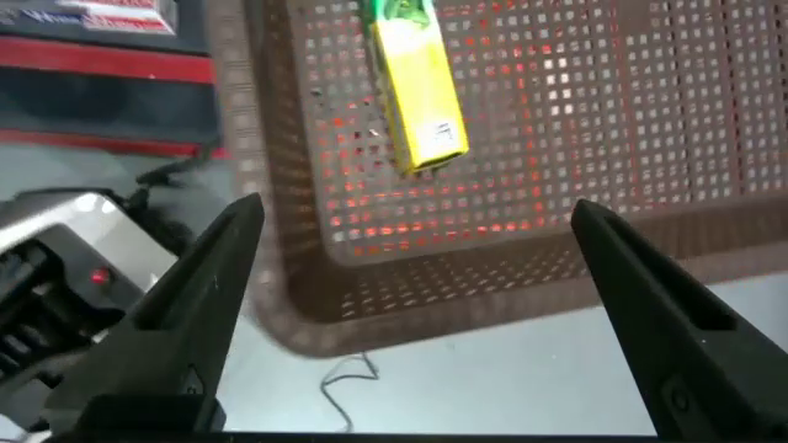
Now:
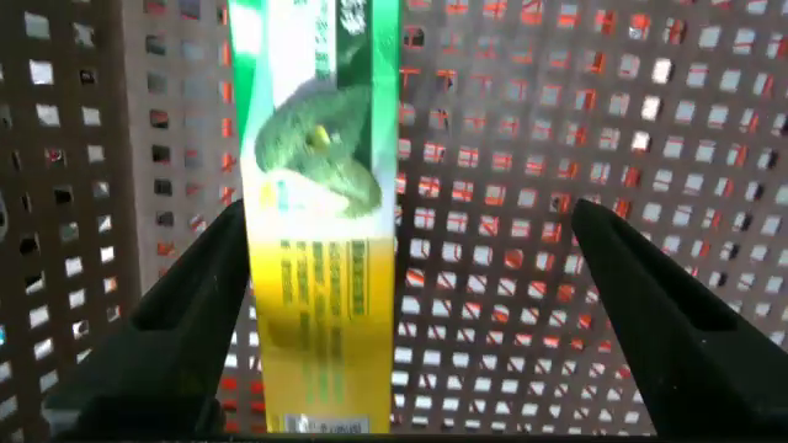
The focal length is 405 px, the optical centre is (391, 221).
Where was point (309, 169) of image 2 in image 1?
[402, 15]
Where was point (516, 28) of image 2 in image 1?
out of view
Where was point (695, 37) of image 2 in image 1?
out of view
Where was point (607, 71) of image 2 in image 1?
out of view
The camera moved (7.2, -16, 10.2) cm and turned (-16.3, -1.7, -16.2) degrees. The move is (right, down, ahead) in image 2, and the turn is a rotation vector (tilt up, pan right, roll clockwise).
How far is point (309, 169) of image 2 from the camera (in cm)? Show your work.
In image 1: (402, 15)
Lens distortion: small
Corrected for the turn = (402, 15) rotated by (16.3, 1.7, 16.2) degrees = (506, -143)
Parallax in y = -143 − 169 = -312 px
Pixels from centre = -143 − 221 = -364 px
Depth = (focal length × move down − pixels from centre × move ahead) ÷ parallax = (405 × (-16) − (-364) × 10.2) ÷ (-312) = (-6480 − (-3712.8)) ÷ (-312) = -2767.2 ÷ (-312) = 8.9 cm
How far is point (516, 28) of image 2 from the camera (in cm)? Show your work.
In image 1: out of view, so can't triangulate
Estimated depth ≈ 12.5 cm
